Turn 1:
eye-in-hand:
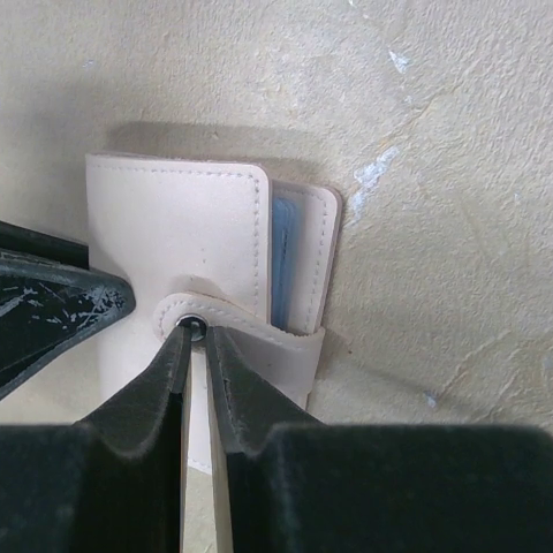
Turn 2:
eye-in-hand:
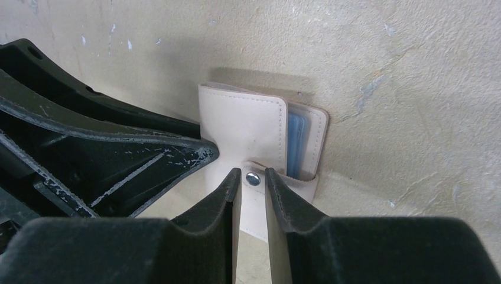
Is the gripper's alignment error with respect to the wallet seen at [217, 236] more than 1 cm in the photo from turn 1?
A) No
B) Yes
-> B) Yes
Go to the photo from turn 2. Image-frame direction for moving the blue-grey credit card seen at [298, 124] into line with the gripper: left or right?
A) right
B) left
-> B) left
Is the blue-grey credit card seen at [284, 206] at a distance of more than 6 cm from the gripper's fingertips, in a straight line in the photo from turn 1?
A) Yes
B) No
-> B) No
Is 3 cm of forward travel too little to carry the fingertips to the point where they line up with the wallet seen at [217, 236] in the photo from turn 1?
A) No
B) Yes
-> A) No
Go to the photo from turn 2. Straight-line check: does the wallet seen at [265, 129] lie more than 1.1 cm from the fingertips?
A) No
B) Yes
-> B) Yes
